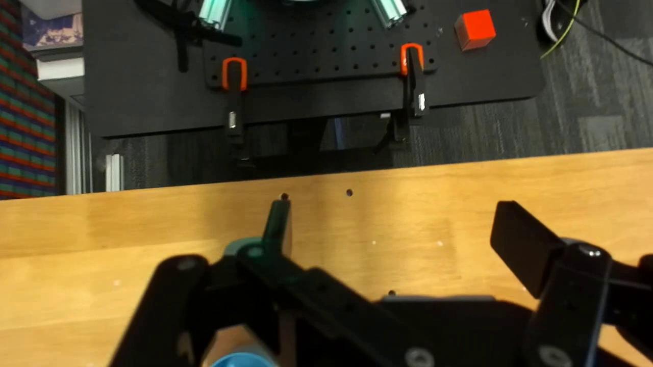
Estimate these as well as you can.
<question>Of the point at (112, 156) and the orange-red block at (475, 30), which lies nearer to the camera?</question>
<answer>The orange-red block at (475, 30)</answer>
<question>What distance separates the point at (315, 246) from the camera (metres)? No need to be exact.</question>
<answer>0.45 m</answer>
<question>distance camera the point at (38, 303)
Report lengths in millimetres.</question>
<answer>422 mm</answer>
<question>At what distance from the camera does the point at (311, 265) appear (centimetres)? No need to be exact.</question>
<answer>45 cm</answer>
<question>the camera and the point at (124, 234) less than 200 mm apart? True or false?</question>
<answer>False</answer>
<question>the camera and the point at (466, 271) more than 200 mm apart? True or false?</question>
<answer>True</answer>
